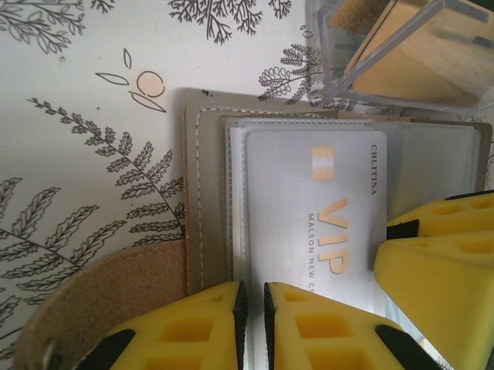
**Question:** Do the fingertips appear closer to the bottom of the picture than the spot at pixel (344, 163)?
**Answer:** yes

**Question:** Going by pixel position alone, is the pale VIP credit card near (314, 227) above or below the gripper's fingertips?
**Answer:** above

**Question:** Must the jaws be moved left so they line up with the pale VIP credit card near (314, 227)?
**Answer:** no

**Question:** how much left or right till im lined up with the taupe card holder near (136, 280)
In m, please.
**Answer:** 0.033 meters left

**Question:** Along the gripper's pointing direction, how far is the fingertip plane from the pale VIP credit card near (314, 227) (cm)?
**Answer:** 1.5 centimeters

